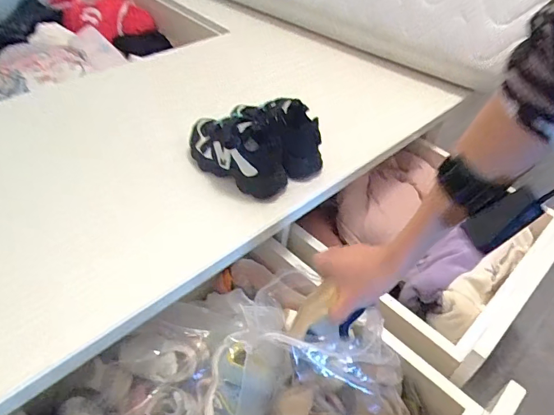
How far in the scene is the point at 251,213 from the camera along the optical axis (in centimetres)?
72.0

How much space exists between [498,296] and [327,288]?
0.366m

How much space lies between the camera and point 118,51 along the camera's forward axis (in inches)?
42.26

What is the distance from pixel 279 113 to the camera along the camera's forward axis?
2.374 feet

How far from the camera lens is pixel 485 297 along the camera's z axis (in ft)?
2.599

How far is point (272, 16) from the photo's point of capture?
3.803 feet

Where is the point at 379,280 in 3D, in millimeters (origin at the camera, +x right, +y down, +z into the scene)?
(112, 79, 490)

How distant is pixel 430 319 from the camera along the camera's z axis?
32.04 inches

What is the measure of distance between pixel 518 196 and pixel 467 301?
1.354ft

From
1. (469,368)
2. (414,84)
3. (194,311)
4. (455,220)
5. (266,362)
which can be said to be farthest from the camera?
(414,84)

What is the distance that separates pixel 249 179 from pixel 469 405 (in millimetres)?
433

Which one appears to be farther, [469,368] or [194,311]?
[194,311]

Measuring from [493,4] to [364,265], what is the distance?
0.789 meters

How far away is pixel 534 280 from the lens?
70.7cm

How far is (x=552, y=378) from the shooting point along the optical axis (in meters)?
1.036

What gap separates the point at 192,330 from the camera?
2.077ft

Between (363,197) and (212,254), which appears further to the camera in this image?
(363,197)

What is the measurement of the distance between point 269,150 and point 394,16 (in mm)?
552

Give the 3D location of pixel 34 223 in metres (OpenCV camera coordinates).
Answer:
(-0.402, 0.027, 0.748)

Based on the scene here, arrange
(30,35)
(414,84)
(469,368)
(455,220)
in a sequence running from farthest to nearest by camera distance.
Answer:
(30,35)
(414,84)
(469,368)
(455,220)

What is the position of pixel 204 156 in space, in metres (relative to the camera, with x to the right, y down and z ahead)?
(-0.116, -0.082, 0.725)

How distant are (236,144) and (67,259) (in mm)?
348
